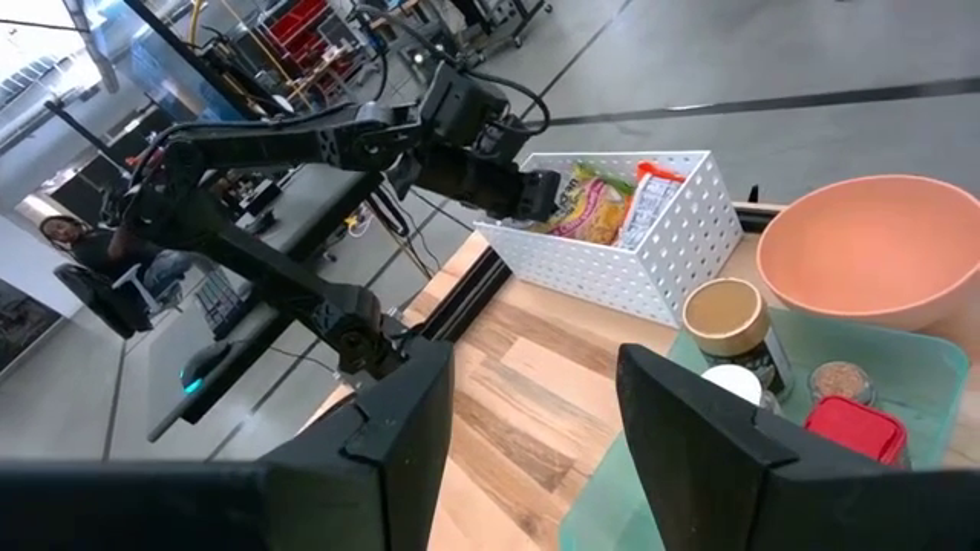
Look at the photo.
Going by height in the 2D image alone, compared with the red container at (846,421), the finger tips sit higher.
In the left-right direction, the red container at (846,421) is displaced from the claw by 211 mm right.
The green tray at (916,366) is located 382 mm from the end effector's fingertips.
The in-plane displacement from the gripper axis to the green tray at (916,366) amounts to 291 mm right and 126 mm down.
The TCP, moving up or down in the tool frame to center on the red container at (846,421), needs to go 137 mm down.
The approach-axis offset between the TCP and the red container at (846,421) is 164 mm.
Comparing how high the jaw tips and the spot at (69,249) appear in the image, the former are lower.
